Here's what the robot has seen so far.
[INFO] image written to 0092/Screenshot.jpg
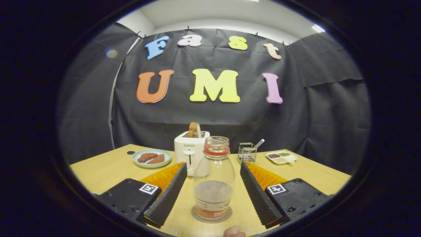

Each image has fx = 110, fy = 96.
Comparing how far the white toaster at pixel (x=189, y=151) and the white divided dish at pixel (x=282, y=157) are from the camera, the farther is the white divided dish.
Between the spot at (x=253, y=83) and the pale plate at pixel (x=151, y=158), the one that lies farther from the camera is the spot at (x=253, y=83).
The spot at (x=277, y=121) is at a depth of 27.3 inches.
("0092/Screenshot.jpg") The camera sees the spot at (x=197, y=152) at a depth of 12.1 inches.
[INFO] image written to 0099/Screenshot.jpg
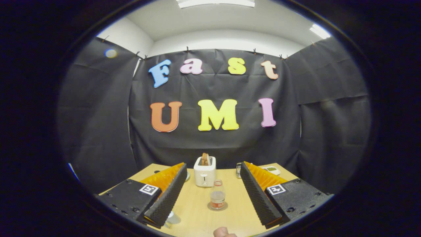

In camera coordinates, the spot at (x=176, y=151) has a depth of 33.0 inches.
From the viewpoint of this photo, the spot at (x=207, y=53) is 37.3 inches away.
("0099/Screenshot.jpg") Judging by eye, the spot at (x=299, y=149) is 32.7 inches from the camera.
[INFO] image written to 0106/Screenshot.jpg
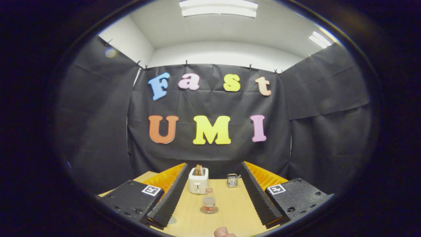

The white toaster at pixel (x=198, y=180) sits 20.2 inches from the camera.
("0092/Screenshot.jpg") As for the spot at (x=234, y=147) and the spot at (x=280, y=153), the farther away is the spot at (x=234, y=147).
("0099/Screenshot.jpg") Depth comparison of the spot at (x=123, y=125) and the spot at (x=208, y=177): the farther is the spot at (x=123, y=125).
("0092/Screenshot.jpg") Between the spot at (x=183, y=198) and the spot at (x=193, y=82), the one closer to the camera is the spot at (x=183, y=198).
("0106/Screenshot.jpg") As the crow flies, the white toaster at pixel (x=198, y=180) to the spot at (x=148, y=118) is 32.0 inches.
